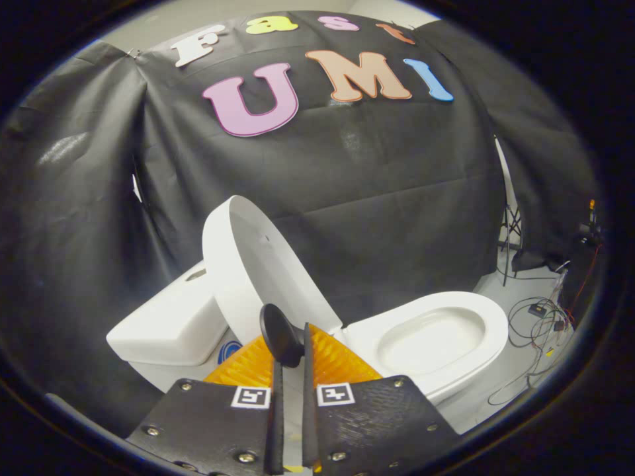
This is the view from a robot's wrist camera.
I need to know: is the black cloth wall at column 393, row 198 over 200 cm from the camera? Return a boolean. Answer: False
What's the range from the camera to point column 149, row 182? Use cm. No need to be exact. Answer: 55 cm
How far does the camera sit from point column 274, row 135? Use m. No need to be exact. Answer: 0.63 m
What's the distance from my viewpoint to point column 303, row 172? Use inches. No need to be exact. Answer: 26 in
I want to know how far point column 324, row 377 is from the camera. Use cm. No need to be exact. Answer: 8 cm
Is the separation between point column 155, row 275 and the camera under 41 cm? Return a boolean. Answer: False
